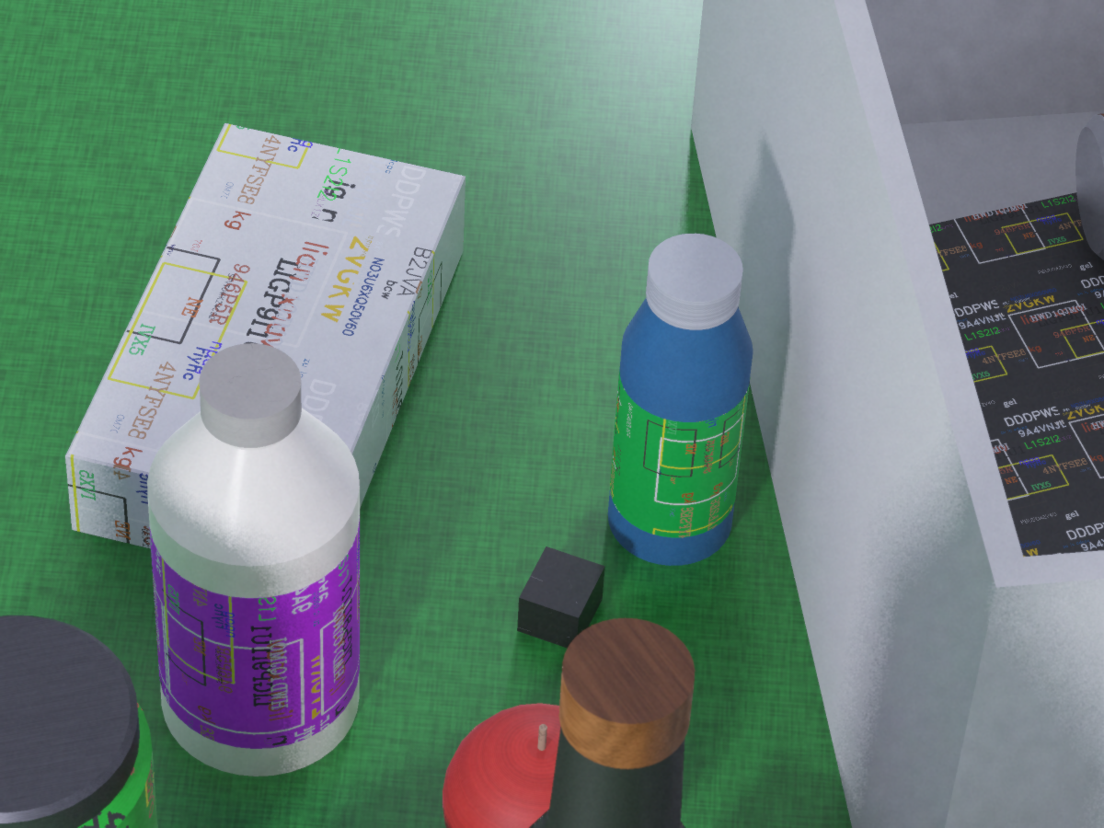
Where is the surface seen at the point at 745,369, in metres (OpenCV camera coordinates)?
(0.062, -0.014, 1.165)

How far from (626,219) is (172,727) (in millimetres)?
283

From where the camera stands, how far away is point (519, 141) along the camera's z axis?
4.445 ft

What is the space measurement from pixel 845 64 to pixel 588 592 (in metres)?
0.21

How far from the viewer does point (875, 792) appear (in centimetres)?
111.3

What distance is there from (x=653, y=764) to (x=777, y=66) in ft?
1.36

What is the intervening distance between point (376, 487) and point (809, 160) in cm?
20.2

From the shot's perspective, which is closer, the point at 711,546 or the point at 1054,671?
the point at 1054,671

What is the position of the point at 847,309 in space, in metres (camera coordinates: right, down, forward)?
(0.090, -0.032, 1.100)

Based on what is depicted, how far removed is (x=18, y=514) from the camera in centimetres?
122.5

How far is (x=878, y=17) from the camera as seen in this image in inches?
52.02

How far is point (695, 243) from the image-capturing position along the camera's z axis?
115.1 cm

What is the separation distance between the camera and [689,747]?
3.847 feet

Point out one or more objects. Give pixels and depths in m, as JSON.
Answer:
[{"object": "box", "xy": [285, 282], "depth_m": 1.247}]

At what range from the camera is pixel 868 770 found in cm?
112.2

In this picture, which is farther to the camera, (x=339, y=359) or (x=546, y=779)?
(x=339, y=359)

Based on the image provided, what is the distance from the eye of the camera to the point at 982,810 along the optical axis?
1016 mm

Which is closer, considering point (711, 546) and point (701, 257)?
point (701, 257)
